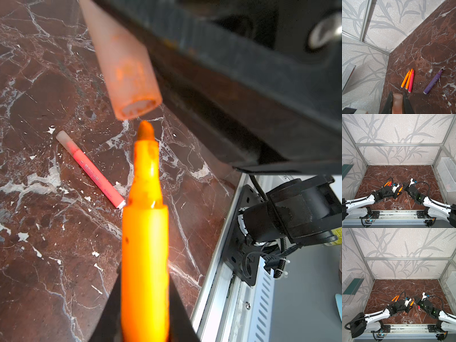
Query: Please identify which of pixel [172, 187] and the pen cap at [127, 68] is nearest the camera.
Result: the pen cap at [127, 68]
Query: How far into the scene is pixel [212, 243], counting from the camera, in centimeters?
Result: around 34.3 cm
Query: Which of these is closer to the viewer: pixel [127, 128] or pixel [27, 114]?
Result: pixel [27, 114]
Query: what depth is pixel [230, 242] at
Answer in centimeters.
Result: around 35.2 cm
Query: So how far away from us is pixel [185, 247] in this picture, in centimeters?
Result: around 30.7 cm
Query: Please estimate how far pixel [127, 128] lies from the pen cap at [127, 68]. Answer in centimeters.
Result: around 30.8 cm
